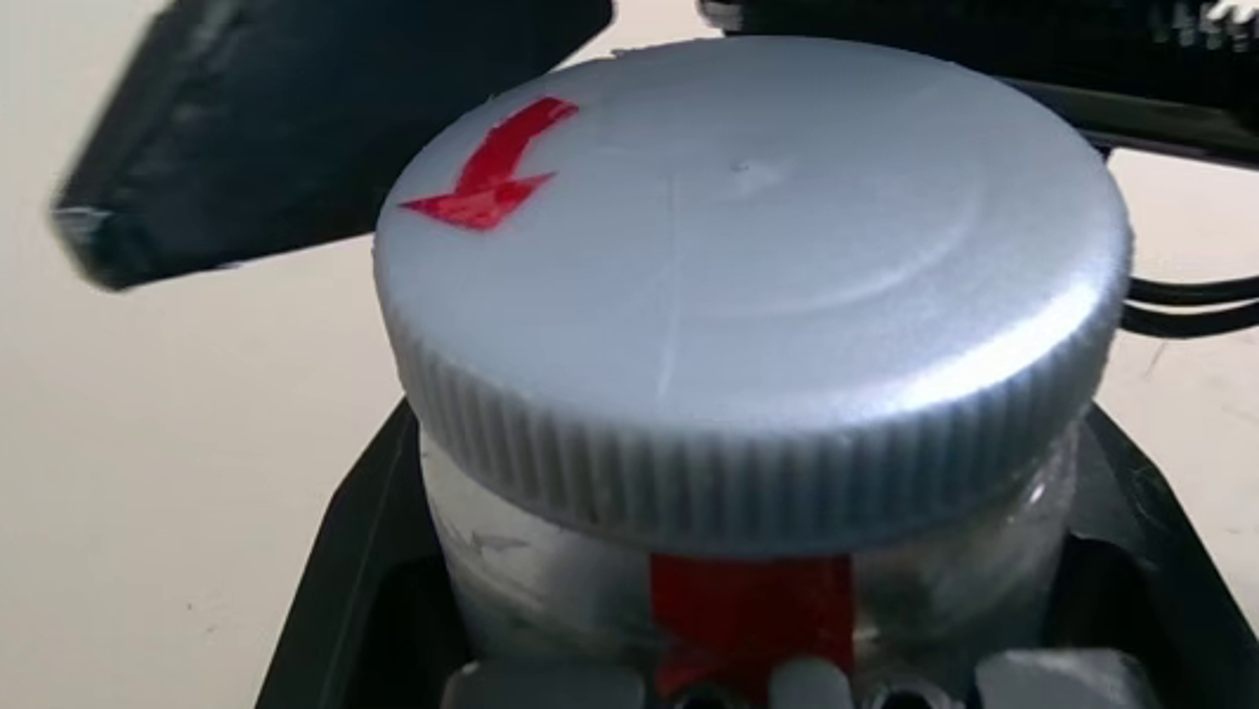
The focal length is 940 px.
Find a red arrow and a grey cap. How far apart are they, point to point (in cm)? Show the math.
Red arrow: pixel (483, 199), depth ~ 7.5 cm
Grey cap: pixel (757, 294), depth ~ 6.4 cm
Gap across the image ~ 2.2 cm
Depth gap = 7.5 - 6.4 = 1.1 cm
Straight-line distance = sqrt(gap across the image**2 + depth gap**2) = sqrt(2.2**2 + 1.1**2) = 2.5 cm
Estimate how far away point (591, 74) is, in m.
0.09
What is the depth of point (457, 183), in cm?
7.7
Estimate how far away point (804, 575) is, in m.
0.06
